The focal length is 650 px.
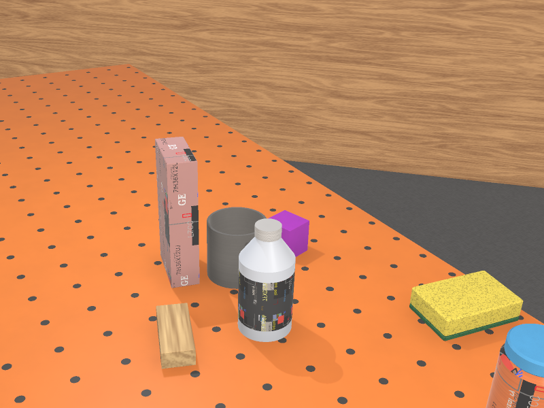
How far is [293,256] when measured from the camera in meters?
0.73

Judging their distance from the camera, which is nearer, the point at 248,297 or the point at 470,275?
the point at 248,297

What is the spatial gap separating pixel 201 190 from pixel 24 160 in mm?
347

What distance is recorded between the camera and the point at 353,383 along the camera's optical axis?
0.69 m

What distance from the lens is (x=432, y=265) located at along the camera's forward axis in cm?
90.9

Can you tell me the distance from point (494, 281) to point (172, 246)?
40.8cm

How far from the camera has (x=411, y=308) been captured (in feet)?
2.66

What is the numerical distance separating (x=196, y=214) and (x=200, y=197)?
10.87 inches

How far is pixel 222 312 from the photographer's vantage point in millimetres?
794

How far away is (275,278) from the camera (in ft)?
2.33

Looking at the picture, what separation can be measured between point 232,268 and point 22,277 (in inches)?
10.88

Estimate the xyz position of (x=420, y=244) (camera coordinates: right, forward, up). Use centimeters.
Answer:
(60.8, 265.1, -16.6)

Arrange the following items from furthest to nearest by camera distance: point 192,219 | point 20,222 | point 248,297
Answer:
point 20,222, point 192,219, point 248,297

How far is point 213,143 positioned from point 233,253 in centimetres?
51.0

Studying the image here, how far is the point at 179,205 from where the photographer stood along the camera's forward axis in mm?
786

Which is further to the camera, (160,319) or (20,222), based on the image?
(20,222)

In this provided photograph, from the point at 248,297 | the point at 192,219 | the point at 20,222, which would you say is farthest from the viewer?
the point at 20,222

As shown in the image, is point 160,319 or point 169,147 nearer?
point 160,319

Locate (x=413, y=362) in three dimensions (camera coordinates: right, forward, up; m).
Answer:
(0.158, 0.725, -0.177)

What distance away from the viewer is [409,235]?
8.904ft

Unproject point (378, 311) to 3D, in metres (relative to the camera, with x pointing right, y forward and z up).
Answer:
(0.133, 0.808, -0.134)

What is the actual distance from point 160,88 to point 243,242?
0.90 metres

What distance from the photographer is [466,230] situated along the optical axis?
2.77 metres
